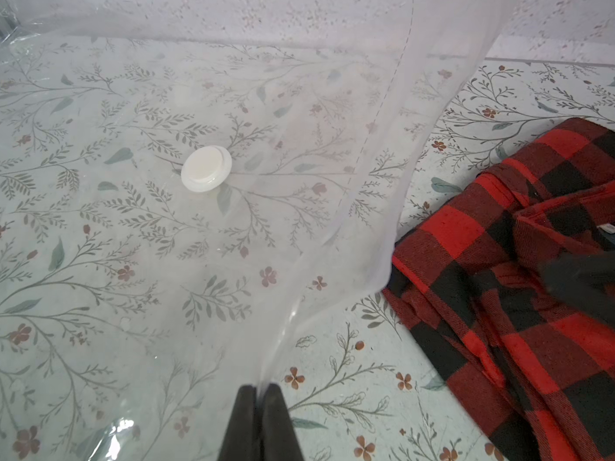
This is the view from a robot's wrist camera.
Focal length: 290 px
> Camera distance of the red plaid shirt near (524, 338) (mm)? Just the number.
233
> Compute the depth of the vacuum bag near (85, 256) in camera coordinates. Give it in mm. Just the number.
238
> Distance of pixel (151, 212) from the lens (mm)? Just the number.
266
> Please identify which of pixel (555, 5) and pixel (498, 148) is nearest the camera.
pixel (498, 148)
> distance camera pixel (472, 199)
Give it in mm. Just the number.
290
